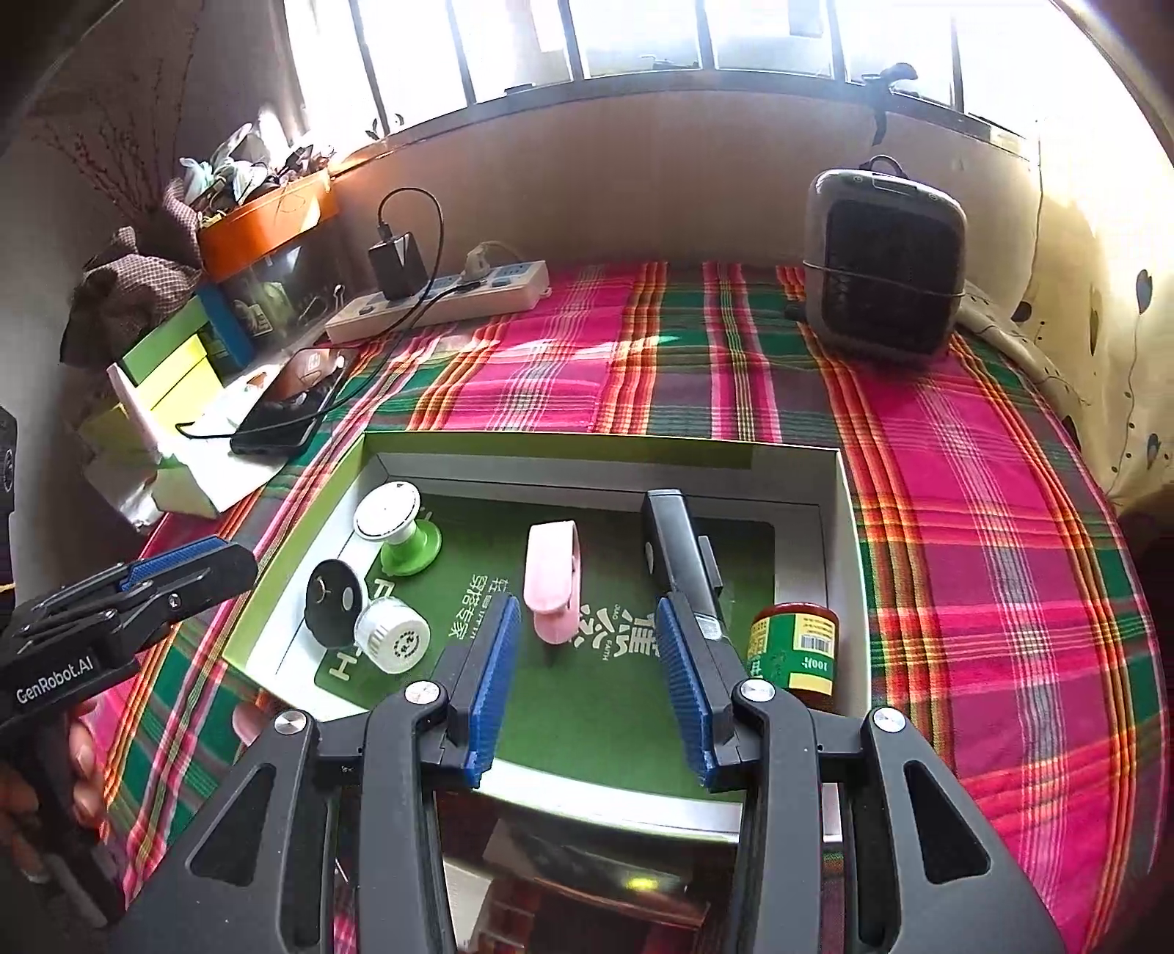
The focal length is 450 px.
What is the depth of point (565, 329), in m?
0.355
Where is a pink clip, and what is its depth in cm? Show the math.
Location: (552, 551)
Edge pixels: (552, 522), (552, 643)
Apparent span = 643 - 522 = 121 px
Real span ≈ 4.8 cm
Distance from the camera = focal length · real span / apparent span = 450 · 4.8 / 121 = 17.9 cm
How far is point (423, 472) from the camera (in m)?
0.244
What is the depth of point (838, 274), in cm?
24.2
